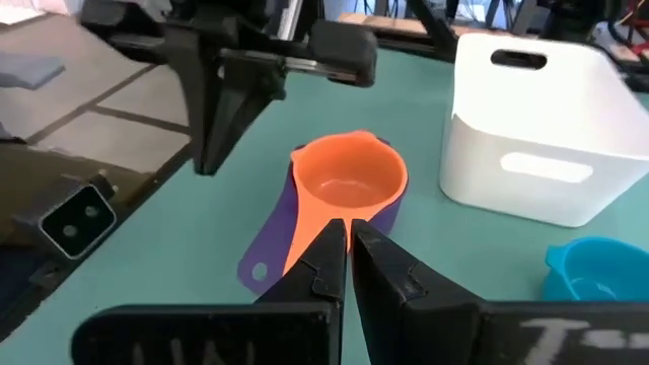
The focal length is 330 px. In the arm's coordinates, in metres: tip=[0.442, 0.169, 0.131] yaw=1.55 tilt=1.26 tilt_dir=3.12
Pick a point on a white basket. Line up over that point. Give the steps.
White basket: pixel (546, 155)
Where the gripper would land: below the image
Offset right in the image ≈ 0.143 m
Offset up in the image ≈ 0.114 m
Image right, in the arm's axes = (cos(yaw), sin(yaw)) = (cos(1.55), sin(1.55)) = (0.021, 1.000)
Image up, in the arm's axes = (-sin(yaw), cos(yaw)) = (-1.000, 0.021)
Move = offset right * image right + offset up * image up = 0.143 * (0.021, 1.000) + 0.114 * (-1.000, 0.021) = (-0.111, 0.145) m
New position = tip + move = (0.442, 0.169) + (-0.111, 0.145) = (0.331, 0.314) m
Length of the move = sqrt((-0.111)^2 + 0.145^2) = 0.183 m
Already lined up (within 0.02 m)? 0.183 >= 0.02, so no
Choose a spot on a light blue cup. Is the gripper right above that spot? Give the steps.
Light blue cup: pixel (598, 265)
Where the gripper would land: below the image
Offset right in the image ≈ 0.174 m
Offset up in the image ≈ 0.063 m
Image right, in the arm's axes = (cos(yaw), sin(yaw)) = (cos(1.55), sin(1.55)) = (0.021, 1.000)
Image up, in the arm's axes = (-sin(yaw), cos(yaw)) = (-1.000, 0.021)
Move = offset right * image right + offset up * image up = 0.174 * (0.021, 1.000) + 0.063 * (-1.000, 0.021) = (-0.059, 0.175) m
New position = tip + move = (0.442, 0.169) + (-0.059, 0.175) = (0.383, 0.344) m
Length of the move = sqrt((-0.059)^2 + 0.175^2) = 0.185 m
Lined up (within 0.02 m)? 0.185 >= 0.02, so no
